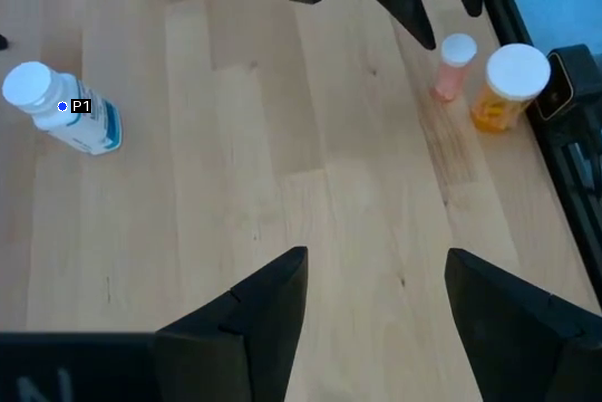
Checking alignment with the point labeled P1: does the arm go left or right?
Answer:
left
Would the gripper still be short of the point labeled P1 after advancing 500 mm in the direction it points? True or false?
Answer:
false
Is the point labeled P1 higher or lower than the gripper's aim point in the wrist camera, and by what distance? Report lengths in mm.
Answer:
up by 31 mm
